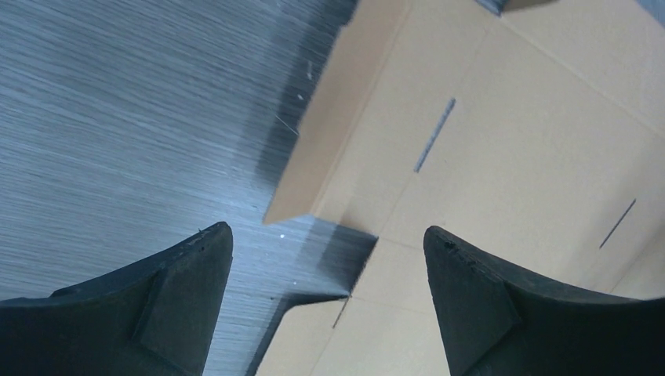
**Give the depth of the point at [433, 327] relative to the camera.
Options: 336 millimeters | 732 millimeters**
336 millimeters

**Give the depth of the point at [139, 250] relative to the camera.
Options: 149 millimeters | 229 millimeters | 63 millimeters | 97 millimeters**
229 millimeters

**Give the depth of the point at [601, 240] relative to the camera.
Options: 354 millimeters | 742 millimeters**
354 millimeters

